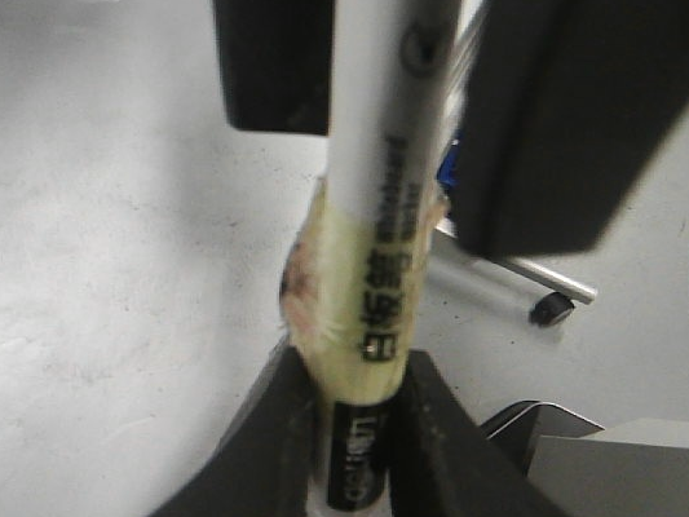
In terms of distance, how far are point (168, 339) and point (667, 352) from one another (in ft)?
3.61

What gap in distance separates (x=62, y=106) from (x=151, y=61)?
0.074 ft

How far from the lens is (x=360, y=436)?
0.10 meters

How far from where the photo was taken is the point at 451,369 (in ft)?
3.30

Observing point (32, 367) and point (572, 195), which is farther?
point (32, 367)

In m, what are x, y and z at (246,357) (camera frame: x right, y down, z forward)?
(-0.025, 0.025, 0.163)

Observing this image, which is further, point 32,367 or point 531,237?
point 32,367

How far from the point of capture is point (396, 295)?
3.39 inches

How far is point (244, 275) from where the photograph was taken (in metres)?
0.16

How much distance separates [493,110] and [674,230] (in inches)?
48.17

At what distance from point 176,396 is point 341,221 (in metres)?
0.09

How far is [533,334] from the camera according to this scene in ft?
3.50

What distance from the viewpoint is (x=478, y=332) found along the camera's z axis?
104.1cm

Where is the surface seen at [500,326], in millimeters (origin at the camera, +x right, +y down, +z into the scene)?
(258, 111, 1059)

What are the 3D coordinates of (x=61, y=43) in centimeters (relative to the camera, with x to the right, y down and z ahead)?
(-5.6, -4.3, 12.6)

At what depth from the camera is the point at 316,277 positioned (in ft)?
0.29

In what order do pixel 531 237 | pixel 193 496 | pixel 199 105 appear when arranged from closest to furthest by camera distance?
pixel 193 496 → pixel 531 237 → pixel 199 105

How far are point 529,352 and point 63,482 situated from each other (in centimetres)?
99.4

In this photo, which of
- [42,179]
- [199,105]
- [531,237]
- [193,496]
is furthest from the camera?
[199,105]

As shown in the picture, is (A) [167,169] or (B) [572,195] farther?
(A) [167,169]

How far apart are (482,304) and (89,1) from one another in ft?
3.17

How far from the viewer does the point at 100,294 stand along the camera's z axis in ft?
0.45

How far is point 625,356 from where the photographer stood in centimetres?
107.1
